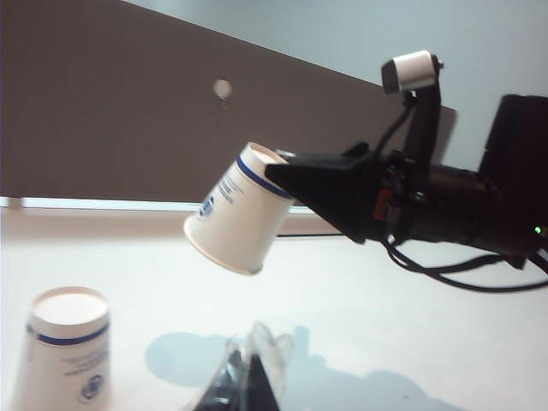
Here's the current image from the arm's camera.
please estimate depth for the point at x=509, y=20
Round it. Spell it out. one hundred six centimetres
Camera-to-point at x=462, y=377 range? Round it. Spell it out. forty-seven centimetres
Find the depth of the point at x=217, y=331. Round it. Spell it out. forty-four centimetres
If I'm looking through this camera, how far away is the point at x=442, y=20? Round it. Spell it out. one hundred thirteen centimetres
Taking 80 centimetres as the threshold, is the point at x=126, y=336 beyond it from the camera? no
